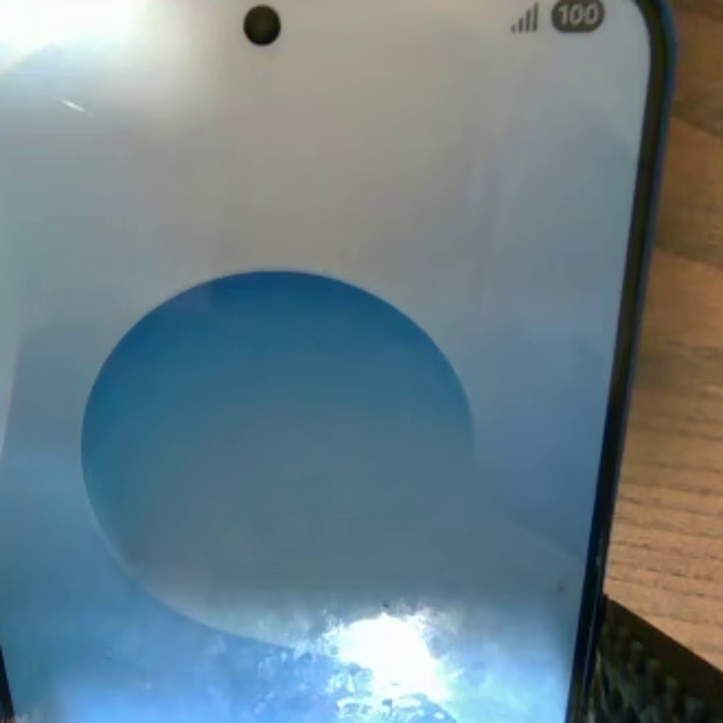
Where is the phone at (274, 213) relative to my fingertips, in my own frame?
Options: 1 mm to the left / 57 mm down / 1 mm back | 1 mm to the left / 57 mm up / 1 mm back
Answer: 1 mm to the left / 57 mm up / 1 mm back
